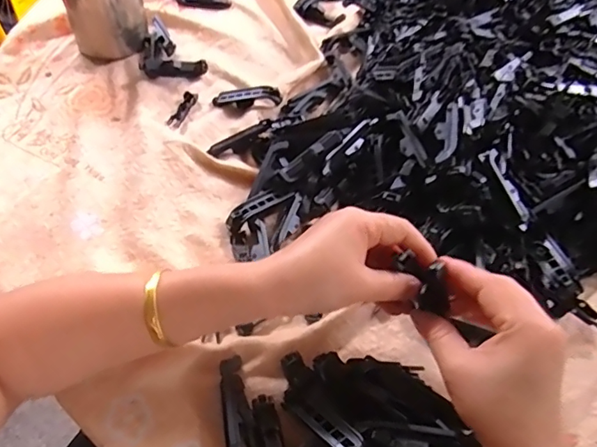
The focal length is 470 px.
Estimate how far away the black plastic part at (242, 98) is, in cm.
50.7
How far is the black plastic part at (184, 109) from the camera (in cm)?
51.1
